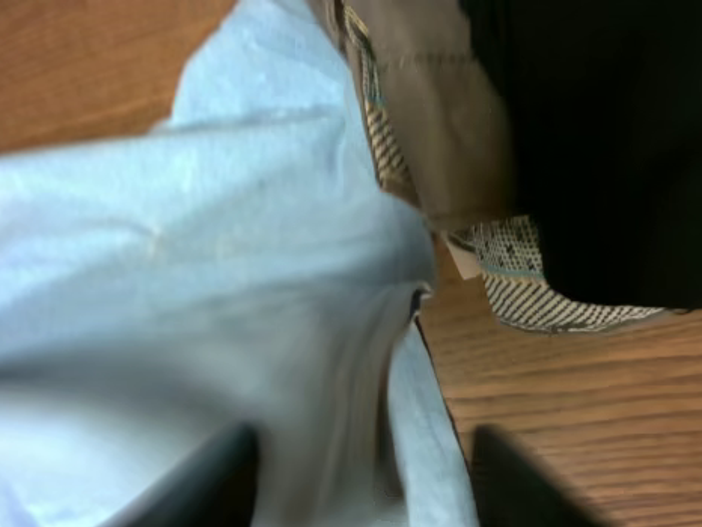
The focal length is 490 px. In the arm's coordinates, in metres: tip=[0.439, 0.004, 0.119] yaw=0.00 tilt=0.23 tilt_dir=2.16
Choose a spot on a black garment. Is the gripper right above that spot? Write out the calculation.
Black garment: at (677, 97)
Spot straight below the gripper: (401, 283)
Offset right in the image ≈ 0.052 m
Offset up in the image ≈ 0.066 m
Image right, in the arm's axes = (cos(yaw), sin(yaw)) = (cos(0.00), sin(0.00)) = (1.000, 0.000)
Image up, in the arm's axes = (-sin(yaw), cos(yaw)) = (0.000, 1.000)
Move = offset right × image right + offset up × image up = 0.052 × (1.000, 0.000) + 0.066 × (0.000, 1.000) = (0.052, 0.066) m
Target = tip + move = (0.439, 0.004) + (0.052, 0.066) = (0.491, 0.070) m
Length of the move = √(0.052² + 0.066²) = 0.084 m
Lined up (within 0.02 m)? 0.084 ≥ 0.02, so no
